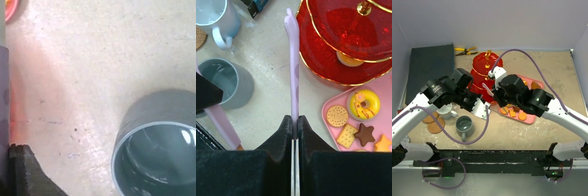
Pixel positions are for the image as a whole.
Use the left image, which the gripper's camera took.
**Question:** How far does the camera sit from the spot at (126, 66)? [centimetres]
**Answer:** 37 centimetres

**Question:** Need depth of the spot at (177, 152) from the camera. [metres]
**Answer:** 0.38 metres

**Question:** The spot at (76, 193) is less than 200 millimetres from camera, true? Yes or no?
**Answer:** no

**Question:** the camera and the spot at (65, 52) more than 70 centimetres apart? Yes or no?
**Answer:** no

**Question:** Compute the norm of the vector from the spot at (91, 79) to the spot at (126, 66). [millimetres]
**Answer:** 39 millimetres

